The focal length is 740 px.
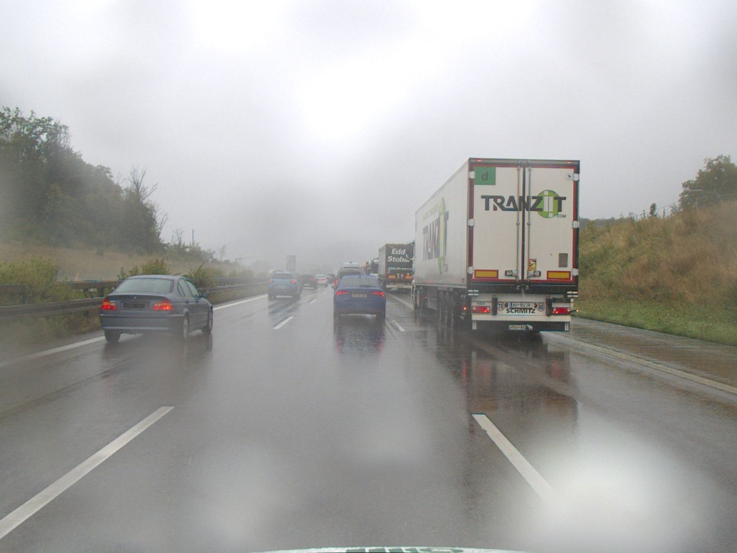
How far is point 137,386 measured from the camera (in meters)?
15.1

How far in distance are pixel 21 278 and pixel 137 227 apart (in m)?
3.30

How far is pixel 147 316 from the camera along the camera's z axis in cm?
1506

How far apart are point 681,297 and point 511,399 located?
14.4 m

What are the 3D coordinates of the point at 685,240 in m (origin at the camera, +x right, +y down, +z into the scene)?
(15.45, -1.67, 36.31)

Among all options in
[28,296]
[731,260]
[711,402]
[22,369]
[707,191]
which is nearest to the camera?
[711,402]

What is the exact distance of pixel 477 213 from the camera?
55.9 feet

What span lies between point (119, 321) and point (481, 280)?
311 inches

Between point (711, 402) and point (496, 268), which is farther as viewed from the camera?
point (496, 268)

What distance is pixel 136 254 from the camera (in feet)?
49.6

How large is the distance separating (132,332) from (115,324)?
35cm

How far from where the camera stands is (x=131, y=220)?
50.1 feet

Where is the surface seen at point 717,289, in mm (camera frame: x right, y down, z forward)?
(12208, 439, 26049)

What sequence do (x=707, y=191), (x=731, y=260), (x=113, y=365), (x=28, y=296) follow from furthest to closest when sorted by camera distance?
(x=707, y=191)
(x=731, y=260)
(x=28, y=296)
(x=113, y=365)

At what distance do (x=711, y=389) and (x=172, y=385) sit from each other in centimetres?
999

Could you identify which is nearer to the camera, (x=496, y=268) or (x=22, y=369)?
(x=22, y=369)

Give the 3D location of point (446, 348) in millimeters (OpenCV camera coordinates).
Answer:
(1776, 1567, 16988)

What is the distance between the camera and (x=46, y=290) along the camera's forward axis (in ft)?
54.5

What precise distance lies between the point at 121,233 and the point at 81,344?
232 centimetres

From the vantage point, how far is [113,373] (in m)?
15.0

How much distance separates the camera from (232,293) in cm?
4187

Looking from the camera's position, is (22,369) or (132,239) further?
(132,239)

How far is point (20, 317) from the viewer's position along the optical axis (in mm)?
15614
